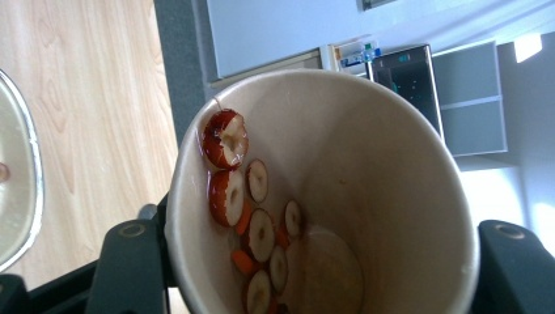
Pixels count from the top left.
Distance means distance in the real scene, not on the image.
Find the distance between point [101, 215] and point [397, 140].
Answer:
Around 0.379 m
What's the range from the camera to point [508, 165]?
Answer:
Around 2.271 m
Okay, the paper cup at [327, 196] versus point [214, 119]: which one's closer to the camera?
Answer:
Point [214, 119]
